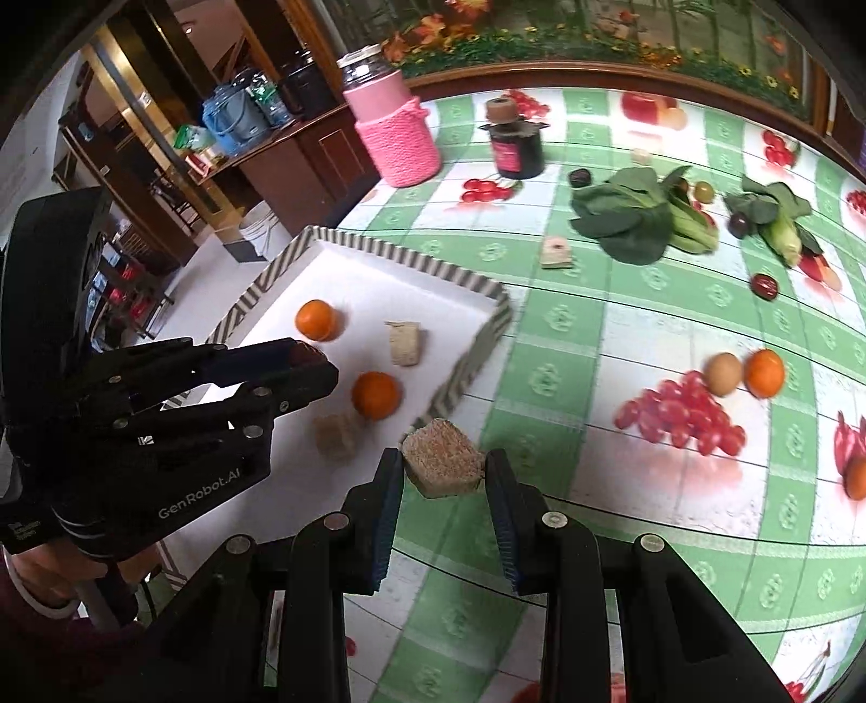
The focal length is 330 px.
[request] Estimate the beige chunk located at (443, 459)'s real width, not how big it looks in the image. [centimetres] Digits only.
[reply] 2.5
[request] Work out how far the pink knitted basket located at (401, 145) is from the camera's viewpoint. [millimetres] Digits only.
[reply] 308
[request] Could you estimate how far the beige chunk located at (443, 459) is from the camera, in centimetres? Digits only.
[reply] 11.6
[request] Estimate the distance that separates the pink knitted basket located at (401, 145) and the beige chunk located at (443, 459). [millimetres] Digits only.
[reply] 347
